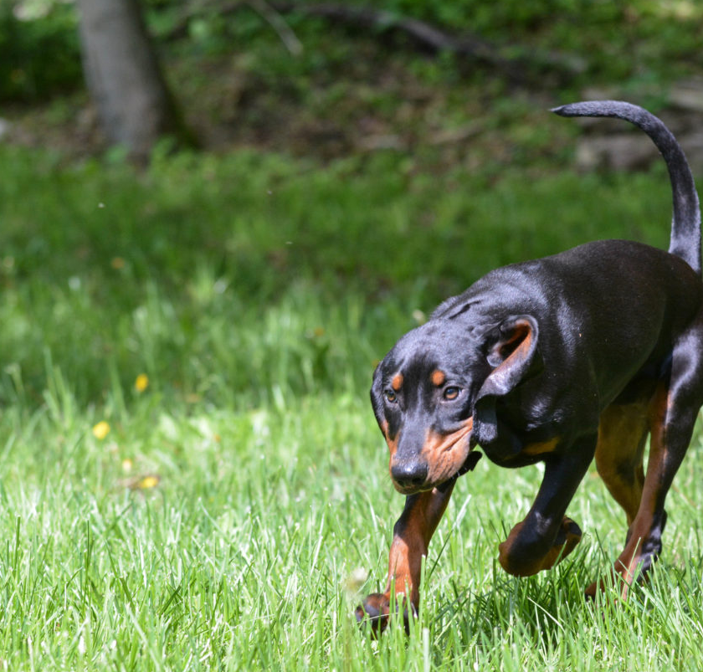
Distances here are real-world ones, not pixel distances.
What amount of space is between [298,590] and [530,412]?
0.78 m

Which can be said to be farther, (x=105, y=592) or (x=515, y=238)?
(x=515, y=238)

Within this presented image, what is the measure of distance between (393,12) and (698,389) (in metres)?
10.9

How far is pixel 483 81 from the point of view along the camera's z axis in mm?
11875

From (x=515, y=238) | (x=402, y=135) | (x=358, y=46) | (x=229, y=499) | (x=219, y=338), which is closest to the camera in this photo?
(x=229, y=499)

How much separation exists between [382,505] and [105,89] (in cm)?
740

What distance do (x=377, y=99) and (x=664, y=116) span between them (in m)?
3.57

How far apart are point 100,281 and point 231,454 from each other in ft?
9.76

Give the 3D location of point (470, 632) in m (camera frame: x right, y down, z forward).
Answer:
(0.30, 0.75, 2.51)

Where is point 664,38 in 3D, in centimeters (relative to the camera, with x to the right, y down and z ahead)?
(378, -360, 1205)

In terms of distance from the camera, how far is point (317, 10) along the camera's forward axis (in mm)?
13135

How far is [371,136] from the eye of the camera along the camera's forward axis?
1080cm

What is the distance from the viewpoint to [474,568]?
9.35 ft

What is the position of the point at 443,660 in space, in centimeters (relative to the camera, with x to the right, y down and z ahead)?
(21, 74, 224)

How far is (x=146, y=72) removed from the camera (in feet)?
31.4

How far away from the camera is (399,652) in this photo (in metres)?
2.17

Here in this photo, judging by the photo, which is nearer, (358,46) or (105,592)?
(105,592)

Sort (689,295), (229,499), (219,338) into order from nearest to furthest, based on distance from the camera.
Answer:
(689,295)
(229,499)
(219,338)

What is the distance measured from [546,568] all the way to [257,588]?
2.46ft

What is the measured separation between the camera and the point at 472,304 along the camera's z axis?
2.38 meters

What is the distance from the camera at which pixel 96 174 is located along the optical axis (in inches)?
362

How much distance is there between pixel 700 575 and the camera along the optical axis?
2.84 metres

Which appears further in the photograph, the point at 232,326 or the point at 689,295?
the point at 232,326
